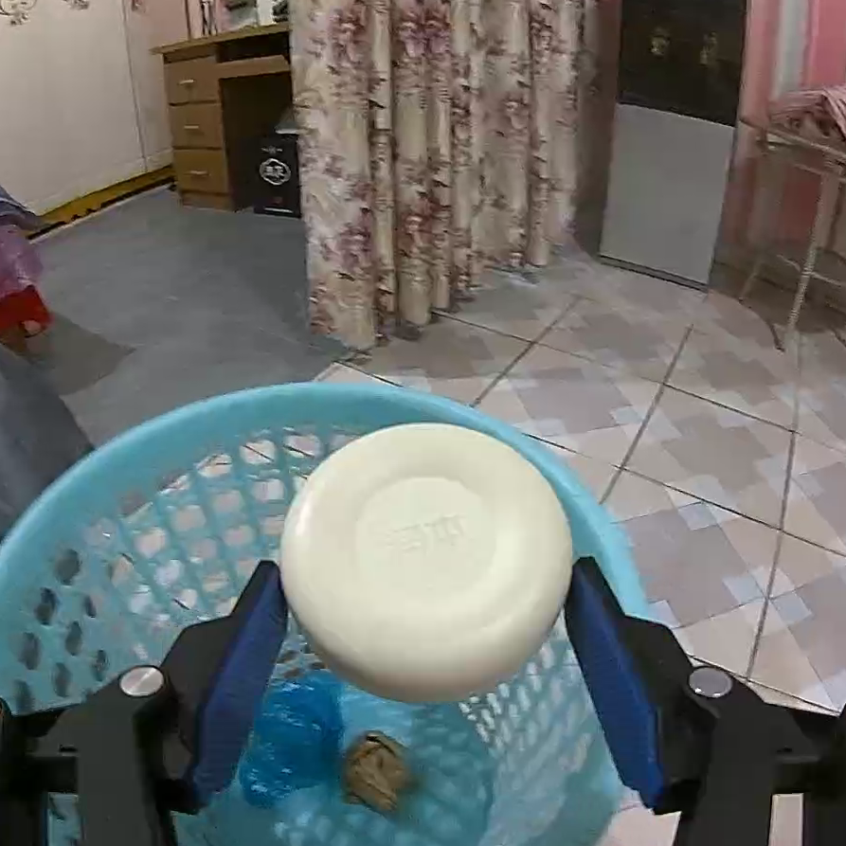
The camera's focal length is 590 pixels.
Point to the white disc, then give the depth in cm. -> column 425, row 556, 10.7 cm
